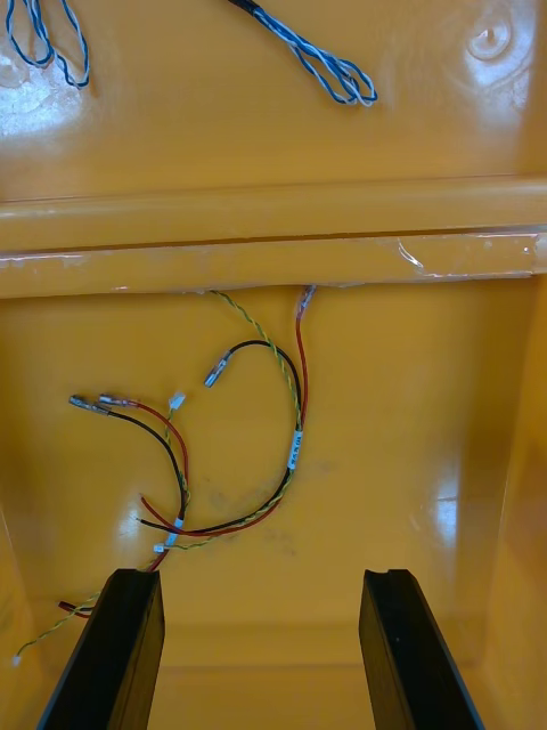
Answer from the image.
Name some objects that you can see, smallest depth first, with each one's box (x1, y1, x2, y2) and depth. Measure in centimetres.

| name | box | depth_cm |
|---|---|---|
| blue white twisted cable | [229, 0, 378, 107] | 19.4 |
| yellow plastic bin | [0, 0, 547, 730] | 20.5 |
| red black wire harness | [58, 286, 316, 618] | 24.7 |

